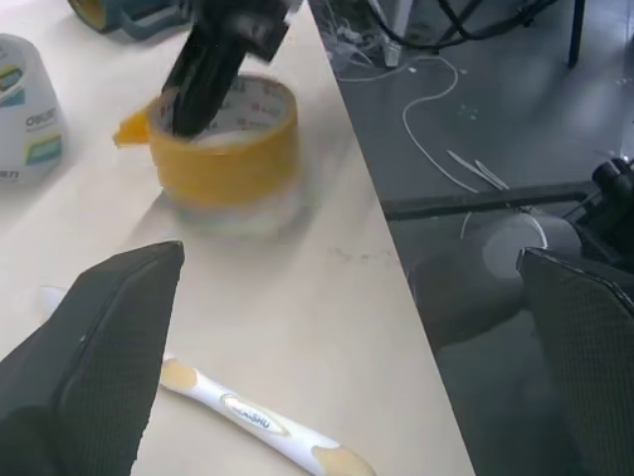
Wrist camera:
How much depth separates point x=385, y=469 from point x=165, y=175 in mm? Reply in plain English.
It's 59 mm farther away.
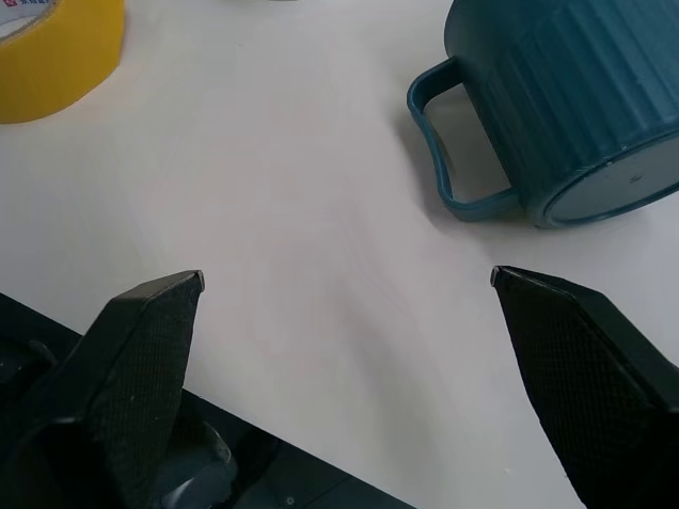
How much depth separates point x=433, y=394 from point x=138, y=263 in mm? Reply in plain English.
It's 29 mm farther away.
